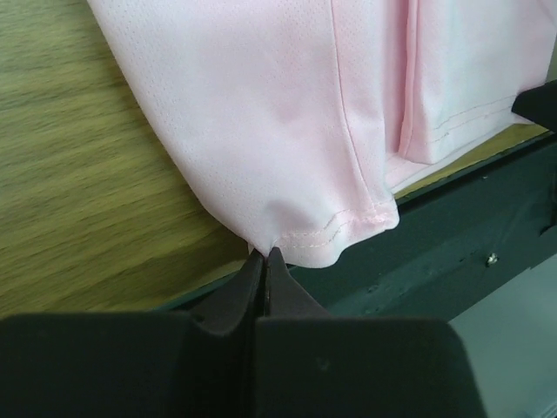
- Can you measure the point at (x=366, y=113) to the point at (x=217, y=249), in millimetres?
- Approximately 90 mm.
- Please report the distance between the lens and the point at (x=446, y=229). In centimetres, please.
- Approximately 23.2 cm.
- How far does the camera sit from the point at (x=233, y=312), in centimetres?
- Approximately 8.0 cm.
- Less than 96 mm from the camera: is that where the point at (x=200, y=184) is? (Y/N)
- N.
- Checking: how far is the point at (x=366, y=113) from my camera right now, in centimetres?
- Approximately 14.9 cm.
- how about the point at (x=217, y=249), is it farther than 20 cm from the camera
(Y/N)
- N.
